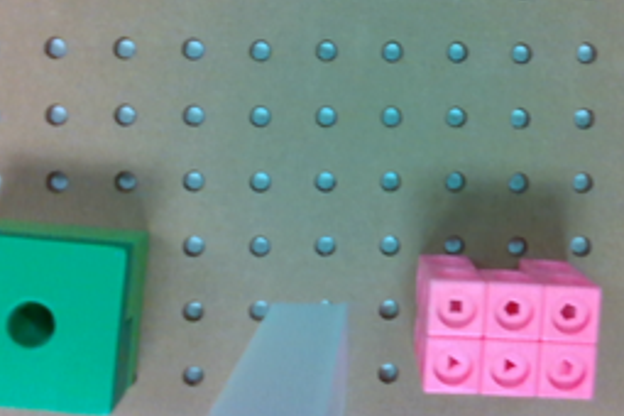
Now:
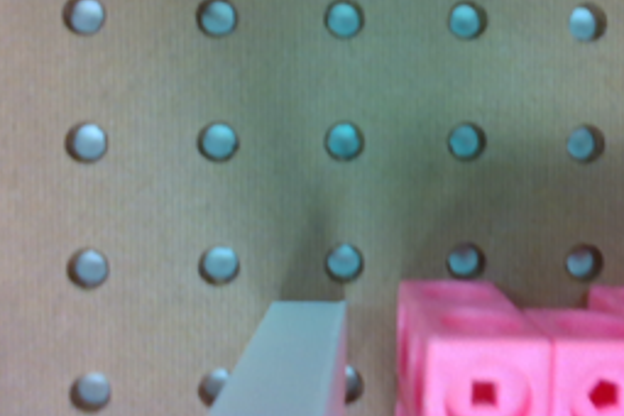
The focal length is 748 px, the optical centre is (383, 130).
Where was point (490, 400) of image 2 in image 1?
[458, 309]
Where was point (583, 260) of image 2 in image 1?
[517, 245]
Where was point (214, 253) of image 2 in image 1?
[322, 239]
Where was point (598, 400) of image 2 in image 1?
[509, 310]
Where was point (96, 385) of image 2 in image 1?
[263, 305]
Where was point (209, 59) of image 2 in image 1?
[320, 139]
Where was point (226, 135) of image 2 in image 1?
[328, 177]
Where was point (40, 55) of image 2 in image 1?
[236, 137]
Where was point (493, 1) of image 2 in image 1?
[469, 108]
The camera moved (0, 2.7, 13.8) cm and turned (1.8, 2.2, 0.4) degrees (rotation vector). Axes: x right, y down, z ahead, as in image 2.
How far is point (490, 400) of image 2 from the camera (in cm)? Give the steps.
Match in image 1: (458, 309)
Lens distortion: small
With the camera's turn undone = (458, 309) rotated by (-1.8, -2.2, -0.4) degrees = (431, 333)
Parallax in y = 333 - 400 = -67 px
Pixels from centre = 333 - 130 = 203 px
Depth = (focal length * move down - pixels from centre * move ahead) / parallax = (748 * 2.7 - 203 * 13.8) / (-67) = (2019.6 - 2801.4) / (-67) = -781.8 / (-67) = 11.7 cm
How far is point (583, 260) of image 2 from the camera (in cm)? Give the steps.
Match in image 1: (517, 245)
Lens distortion: small
With the camera's turn undone = (517, 245) rotated by (-1.8, -2.2, -0.4) degrees = (489, 268)
Parallax in x = 489 - 583 = -94 px
Pixels from centre = 489 - 383 = 106 px
Depth = (focal length * move right - pixels from centre * move ahead) / parallax = (748 * 0 - 106 * 13.8) / (-94) = (0 - 1462.8) / (-94) = -1462.8 / (-94) = 15.6 cm
